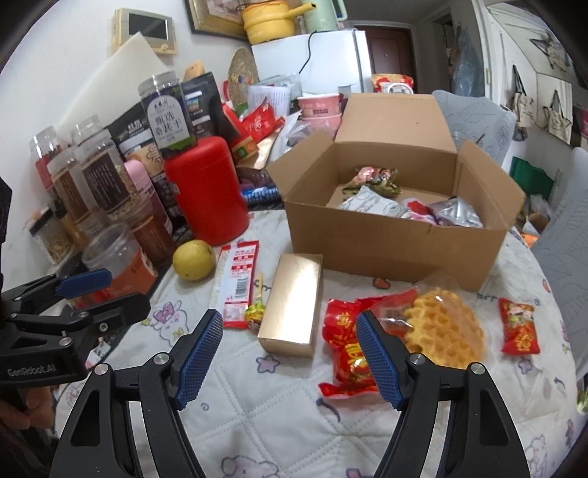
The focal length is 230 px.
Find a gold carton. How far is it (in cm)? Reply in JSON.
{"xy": [291, 303], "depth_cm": 19.4}
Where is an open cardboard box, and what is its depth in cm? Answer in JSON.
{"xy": [393, 235], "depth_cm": 18.8}
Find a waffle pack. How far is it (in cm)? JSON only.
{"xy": [439, 325], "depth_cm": 13.3}
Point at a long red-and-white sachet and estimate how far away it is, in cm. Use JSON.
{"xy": [237, 281], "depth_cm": 26.3}
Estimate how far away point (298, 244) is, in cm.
25.3
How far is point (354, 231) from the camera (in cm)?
20.5
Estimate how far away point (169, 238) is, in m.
0.321
